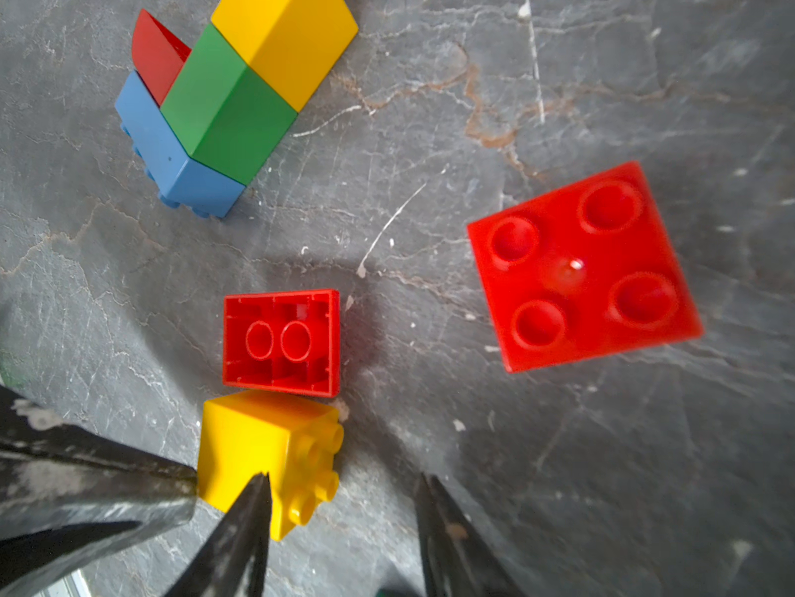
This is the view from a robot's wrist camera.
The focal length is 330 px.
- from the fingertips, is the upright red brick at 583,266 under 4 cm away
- no
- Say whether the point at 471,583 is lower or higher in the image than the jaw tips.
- lower
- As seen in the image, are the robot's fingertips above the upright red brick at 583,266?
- no
